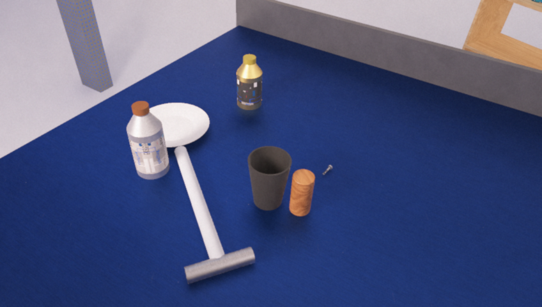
Tell me the distance between the camera and the cup at <268, 183>. I need it in cm. Just the number.
Answer: 67.7
closer to camera: the plate at <181, 123> or the cylinder at <301, 192>?
Answer: cylinder
Please tell me the depth of the hammer at <208, 230> as seen from the camera. I need it in cm. Just the number.
Answer: 66.4
the depth at the surface at <499, 221>, in cm? Just the number.
Answer: 73.9
Going by depth from the camera, is the surface at <165, 130> the nearer one relative to the surface at <294, 85>? Answer yes or no.
Answer: Yes.
